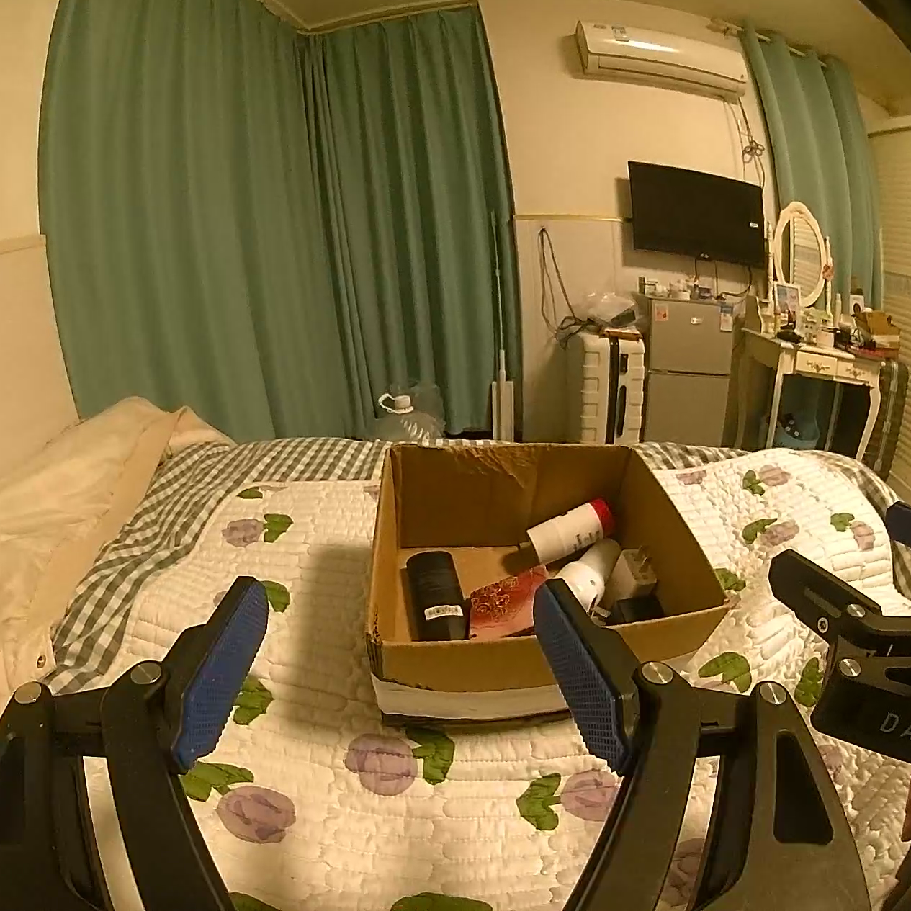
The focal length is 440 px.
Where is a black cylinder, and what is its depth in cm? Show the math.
Location: (433, 595)
Edges: (409, 600), (462, 593)
Size in pixels = √((462 − 409)² + (600 − 593)²) = 53 px
Actual size ≈ 4.2 cm
Depth = focal length × actual size ÷ size in pixels = 440 × 4.2 ÷ 53 = 34.9 cm
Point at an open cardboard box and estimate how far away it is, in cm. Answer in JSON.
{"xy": [451, 657], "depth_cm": 20.6}
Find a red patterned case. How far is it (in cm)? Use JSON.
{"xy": [498, 608], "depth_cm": 31.1}
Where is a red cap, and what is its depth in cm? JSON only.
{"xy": [603, 515], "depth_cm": 35.4}
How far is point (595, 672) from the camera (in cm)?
7.5
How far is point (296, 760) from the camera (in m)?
0.235
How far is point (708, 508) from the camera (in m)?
0.405
